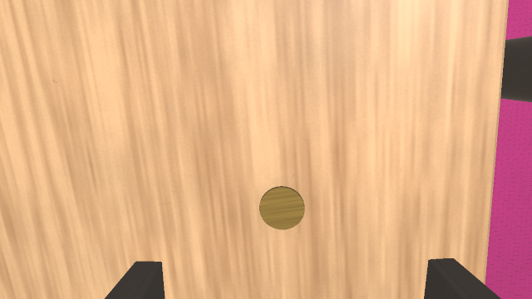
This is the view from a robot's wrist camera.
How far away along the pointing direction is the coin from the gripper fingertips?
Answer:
4.2 cm
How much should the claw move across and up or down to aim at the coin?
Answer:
Left by 0.2 cm / up by 1.0 cm
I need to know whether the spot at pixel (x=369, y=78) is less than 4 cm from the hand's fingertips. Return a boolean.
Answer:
False
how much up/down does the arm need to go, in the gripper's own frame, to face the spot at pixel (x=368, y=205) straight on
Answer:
Up by 1.2 cm
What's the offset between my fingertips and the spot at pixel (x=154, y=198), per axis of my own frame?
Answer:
Left by 6.4 cm / up by 1.3 cm / forward by 4.8 cm
